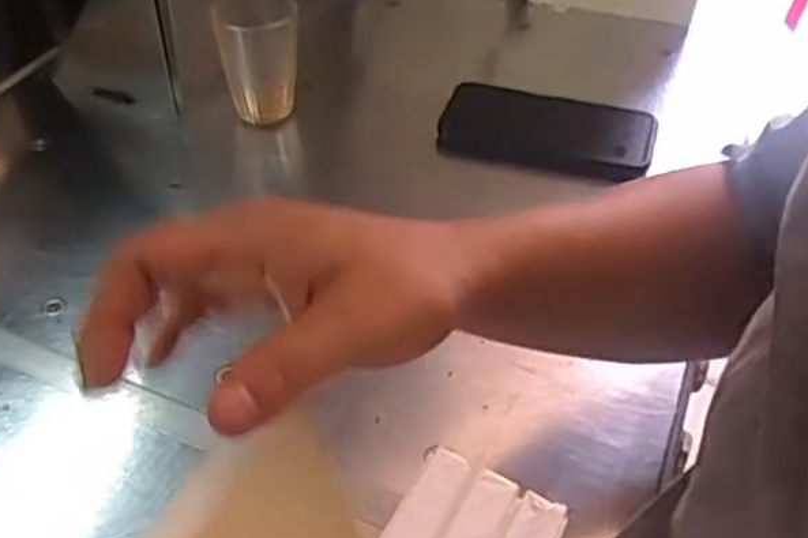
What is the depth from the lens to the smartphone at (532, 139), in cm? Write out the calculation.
Edges: (439, 118), (652, 154)
Actual span across the view ≈ 17.5 cm
Span in the image = √((652 − 439)² + (154 − 118)²) = 216 px
Focal length ≈ 820 px
Depth = focal length × actual span ÷ span in the image = 820 × 17.5 ÷ 216 = 66.4 cm
